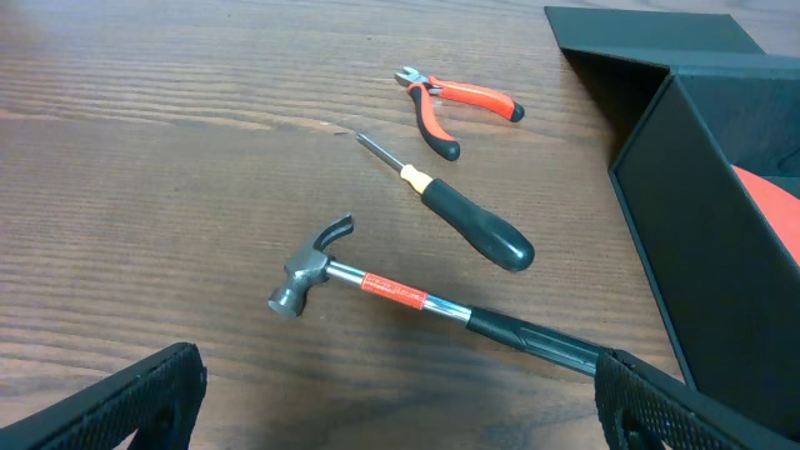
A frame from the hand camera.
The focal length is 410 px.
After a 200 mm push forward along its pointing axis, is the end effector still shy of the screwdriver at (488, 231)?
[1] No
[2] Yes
[1]
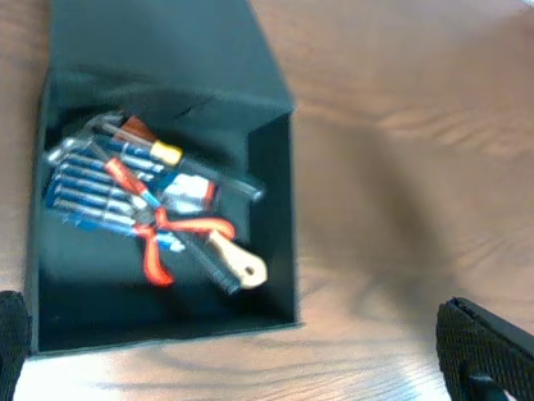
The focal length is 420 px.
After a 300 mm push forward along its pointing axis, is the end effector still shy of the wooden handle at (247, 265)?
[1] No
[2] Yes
[1]
